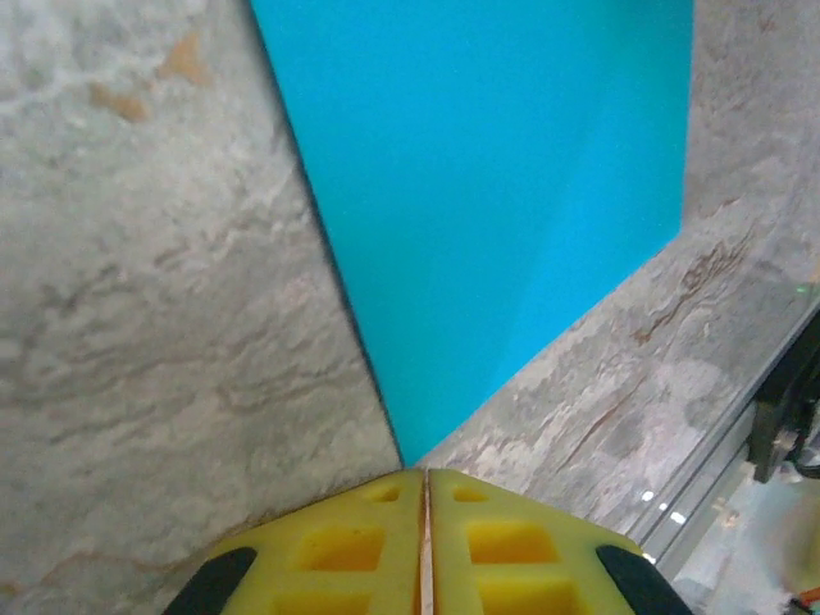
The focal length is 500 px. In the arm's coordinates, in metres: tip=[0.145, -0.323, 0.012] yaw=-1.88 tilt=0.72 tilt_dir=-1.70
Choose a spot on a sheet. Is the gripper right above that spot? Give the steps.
Sheet: at (513, 192)
Where the gripper would land: (418, 493)
Error right in the picture ≈ 0.018 m
Error up in the picture ≈ 0.054 m
Picture right, in the arm's axes = (cos(yaw), sin(yaw)) = (cos(-1.88), sin(-1.88)) = (-0.304, -0.953)
Picture up, in the arm's axes = (-sin(yaw), cos(yaw)) = (0.953, -0.304)
Move = error right · picture right + error up · picture up = 0.018 · (-0.304, -0.953) + 0.054 · (0.953, -0.304) = (0.046, -0.034) m
New position = tip + move = (0.145, -0.323) + (0.046, -0.034) = (0.191, -0.357) m
Distance to move = √(0.046² + (-0.034)²) = 0.057 m
Lined up (within 0.02 m)? 0.057 ≥ 0.02, so no
